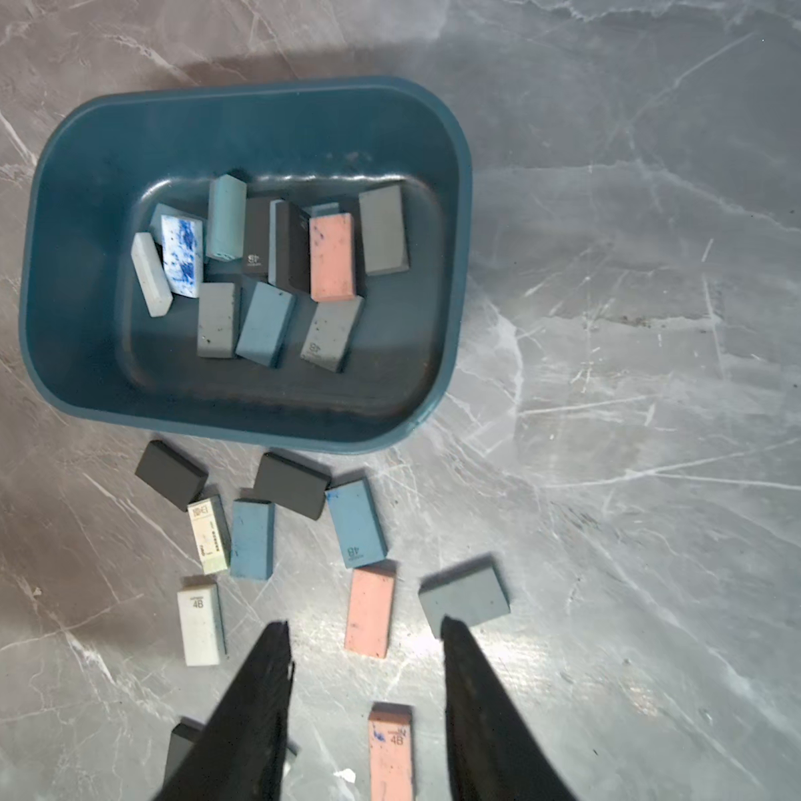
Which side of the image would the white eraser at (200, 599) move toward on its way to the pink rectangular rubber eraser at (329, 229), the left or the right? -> right
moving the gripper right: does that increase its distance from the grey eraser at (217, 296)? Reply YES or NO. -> YES
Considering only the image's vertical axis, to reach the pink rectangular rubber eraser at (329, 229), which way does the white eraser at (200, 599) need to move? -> up
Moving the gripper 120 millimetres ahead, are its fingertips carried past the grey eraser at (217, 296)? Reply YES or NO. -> NO
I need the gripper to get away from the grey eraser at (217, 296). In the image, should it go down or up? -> down
